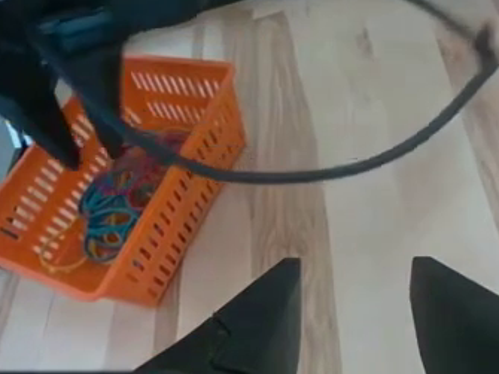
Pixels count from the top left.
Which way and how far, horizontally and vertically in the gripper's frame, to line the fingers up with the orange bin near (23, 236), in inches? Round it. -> You'd move 7 in left and 3 in down.
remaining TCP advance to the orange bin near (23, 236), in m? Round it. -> It's 0.17 m.
